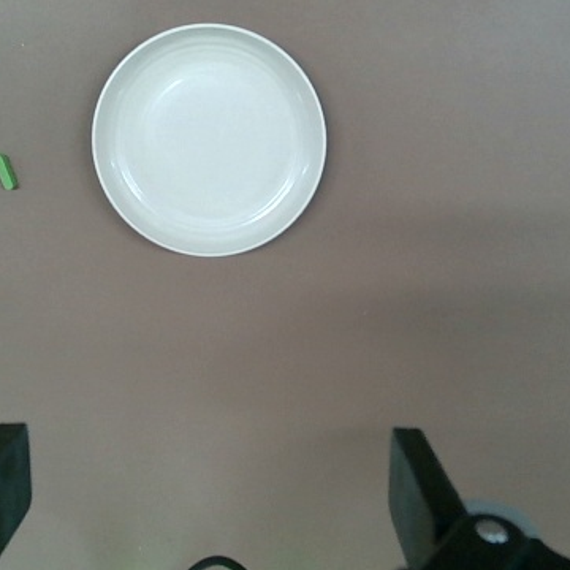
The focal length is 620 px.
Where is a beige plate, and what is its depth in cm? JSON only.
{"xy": [208, 141], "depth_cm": 54.2}
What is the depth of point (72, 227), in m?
0.557
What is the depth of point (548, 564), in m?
0.102
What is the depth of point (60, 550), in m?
0.637
